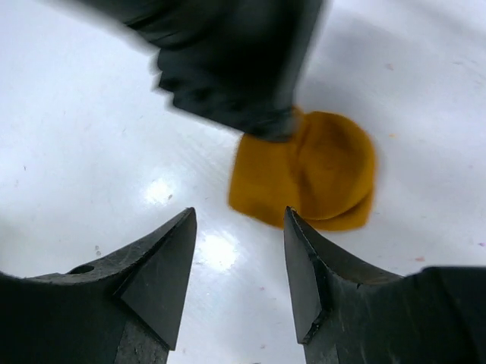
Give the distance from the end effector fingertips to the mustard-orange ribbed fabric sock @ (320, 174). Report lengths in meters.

Roughly 0.099 m.

